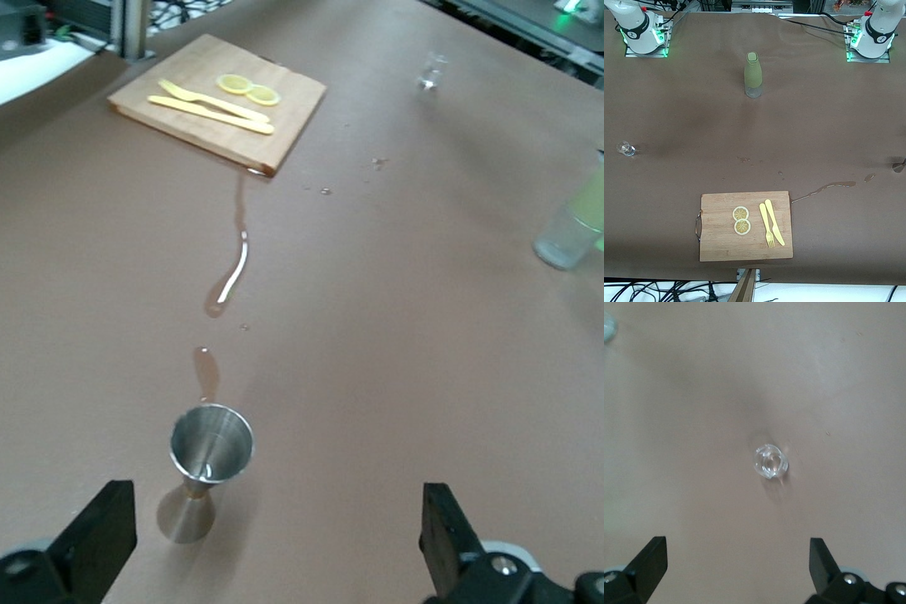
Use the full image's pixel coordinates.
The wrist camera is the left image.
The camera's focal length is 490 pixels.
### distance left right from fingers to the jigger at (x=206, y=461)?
left: 56 millimeters

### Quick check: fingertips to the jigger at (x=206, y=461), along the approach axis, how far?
about 140 millimeters

